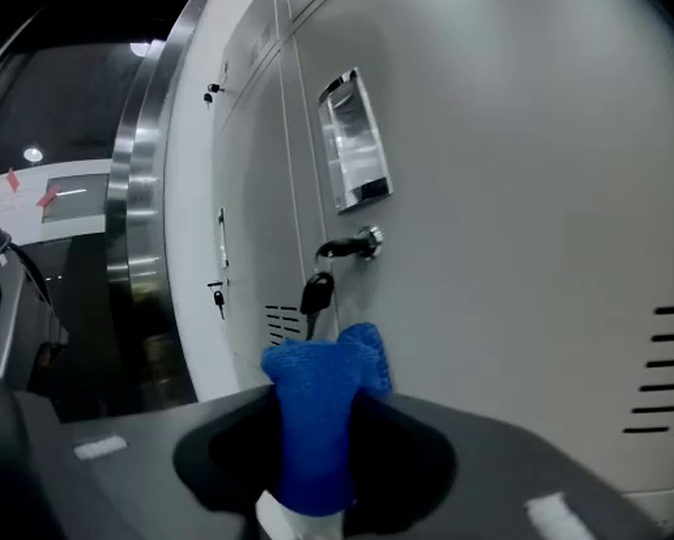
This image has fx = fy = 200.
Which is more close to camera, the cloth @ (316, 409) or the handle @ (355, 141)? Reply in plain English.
The cloth, by the look of it.

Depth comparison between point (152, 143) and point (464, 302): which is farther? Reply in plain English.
Point (152, 143) is the farther one.

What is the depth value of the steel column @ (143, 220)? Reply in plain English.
About 0.266 m.

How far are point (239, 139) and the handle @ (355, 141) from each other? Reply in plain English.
Estimated: 0.233 m.

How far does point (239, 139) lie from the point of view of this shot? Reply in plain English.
Point (239, 139) sits about 0.250 m away.

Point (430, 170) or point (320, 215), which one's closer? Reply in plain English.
Pretty sure it's point (430, 170).

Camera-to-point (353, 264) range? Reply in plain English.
About 0.128 m from the camera.

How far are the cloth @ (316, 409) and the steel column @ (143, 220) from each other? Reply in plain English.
Best guess: 0.429 m.

